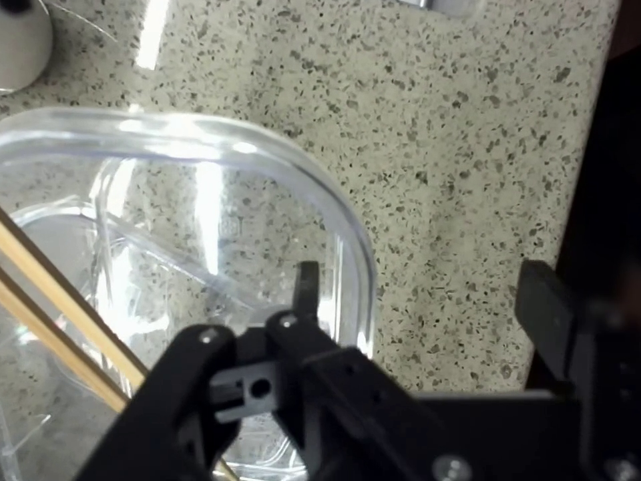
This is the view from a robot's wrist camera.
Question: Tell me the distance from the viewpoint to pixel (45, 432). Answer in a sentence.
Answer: That's 11.3 inches.

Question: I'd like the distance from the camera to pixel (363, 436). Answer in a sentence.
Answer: It's about 3.1 inches away.

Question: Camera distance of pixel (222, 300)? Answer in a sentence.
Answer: I'd say 11.3 inches.

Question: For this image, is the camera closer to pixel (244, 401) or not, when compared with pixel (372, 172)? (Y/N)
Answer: Y.

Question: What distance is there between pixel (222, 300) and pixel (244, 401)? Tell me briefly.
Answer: About 6.9 inches.

